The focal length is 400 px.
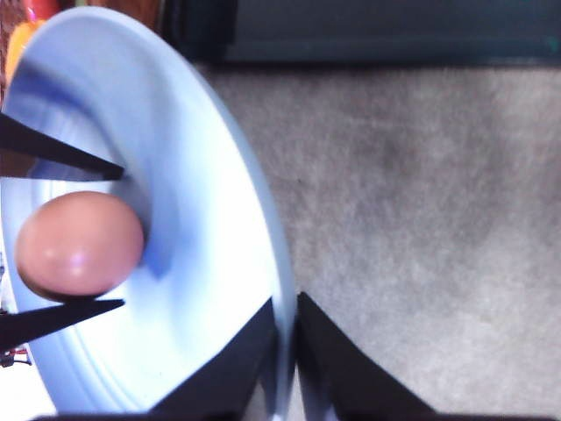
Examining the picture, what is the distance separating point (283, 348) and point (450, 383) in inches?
4.40

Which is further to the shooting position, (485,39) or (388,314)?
(388,314)

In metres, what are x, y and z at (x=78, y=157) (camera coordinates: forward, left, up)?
(0.158, 0.083, 0.021)

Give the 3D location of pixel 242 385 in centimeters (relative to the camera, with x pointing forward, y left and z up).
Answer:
(7.2, 0.8, -3.2)

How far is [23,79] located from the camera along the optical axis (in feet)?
0.56

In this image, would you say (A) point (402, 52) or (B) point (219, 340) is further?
(A) point (402, 52)

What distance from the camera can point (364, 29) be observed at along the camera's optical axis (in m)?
0.19

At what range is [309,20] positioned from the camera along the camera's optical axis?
21.0 centimetres

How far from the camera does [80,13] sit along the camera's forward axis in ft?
0.43

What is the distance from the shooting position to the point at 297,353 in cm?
10.6

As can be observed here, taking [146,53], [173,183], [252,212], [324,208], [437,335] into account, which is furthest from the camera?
[324,208]

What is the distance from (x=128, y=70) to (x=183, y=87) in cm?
3.4

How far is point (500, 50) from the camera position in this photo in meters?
0.15

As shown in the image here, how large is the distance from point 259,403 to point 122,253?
0.10 meters

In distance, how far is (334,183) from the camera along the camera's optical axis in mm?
205

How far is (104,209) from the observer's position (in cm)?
15.6

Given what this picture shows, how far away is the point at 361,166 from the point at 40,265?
0.14 m

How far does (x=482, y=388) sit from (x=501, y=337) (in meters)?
0.02

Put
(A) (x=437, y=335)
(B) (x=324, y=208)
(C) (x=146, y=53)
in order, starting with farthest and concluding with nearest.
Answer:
1. (B) (x=324, y=208)
2. (A) (x=437, y=335)
3. (C) (x=146, y=53)

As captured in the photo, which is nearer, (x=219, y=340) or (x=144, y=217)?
(x=219, y=340)

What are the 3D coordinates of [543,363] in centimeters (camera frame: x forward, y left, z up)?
(15.1, -9.7, -5.8)

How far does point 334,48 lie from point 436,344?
148 mm

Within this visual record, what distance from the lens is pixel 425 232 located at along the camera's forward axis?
177mm
